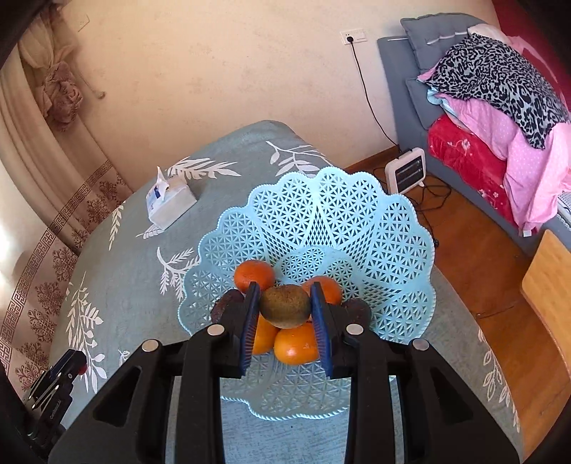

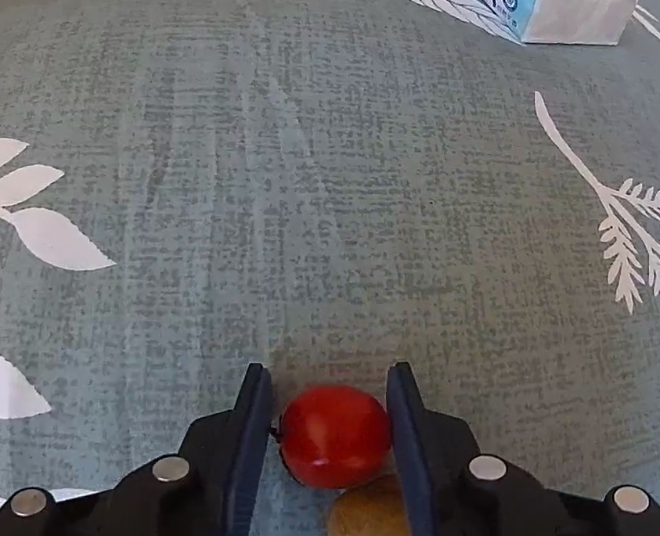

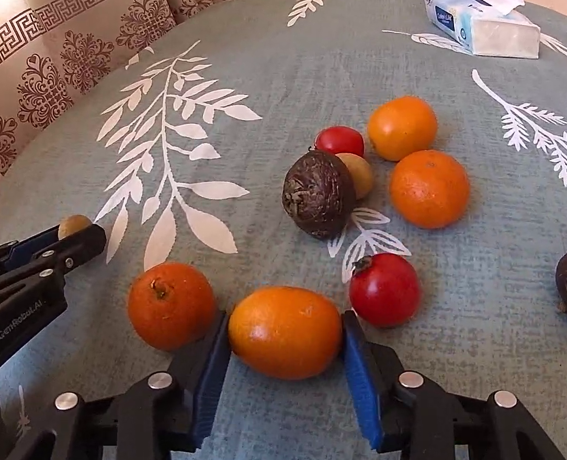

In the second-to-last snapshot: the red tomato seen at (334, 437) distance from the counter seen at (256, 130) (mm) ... 112
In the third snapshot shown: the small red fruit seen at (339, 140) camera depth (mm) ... 170
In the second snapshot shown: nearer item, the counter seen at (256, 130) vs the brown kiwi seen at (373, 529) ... brown kiwi
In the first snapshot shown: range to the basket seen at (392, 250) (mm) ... 161
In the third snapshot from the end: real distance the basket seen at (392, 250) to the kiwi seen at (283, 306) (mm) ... 107
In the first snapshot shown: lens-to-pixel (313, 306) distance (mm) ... 104
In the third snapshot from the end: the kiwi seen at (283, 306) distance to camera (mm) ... 105
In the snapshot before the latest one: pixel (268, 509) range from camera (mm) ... 116
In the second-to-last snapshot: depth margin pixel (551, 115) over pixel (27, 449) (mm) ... 91
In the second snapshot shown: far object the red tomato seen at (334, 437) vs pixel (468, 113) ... pixel (468, 113)
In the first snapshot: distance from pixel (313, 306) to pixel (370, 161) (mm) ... 1520
